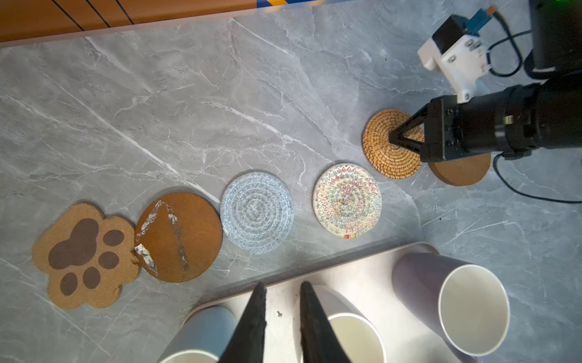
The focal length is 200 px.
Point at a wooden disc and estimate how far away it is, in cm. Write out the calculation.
Position in the image: (178, 231)
Edge pixels: (135, 237), (222, 237)
Size in the image = 222 - 135 = 87 px
True size ≈ 10.8 cm
Depth = focal length × true size / size in the image = 200 × 10.8 / 87 = 24.8 cm
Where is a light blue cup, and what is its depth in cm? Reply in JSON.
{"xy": [199, 343], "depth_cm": 17.9}
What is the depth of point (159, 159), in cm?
28.8
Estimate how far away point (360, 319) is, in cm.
19.1
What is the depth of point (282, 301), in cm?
28.2
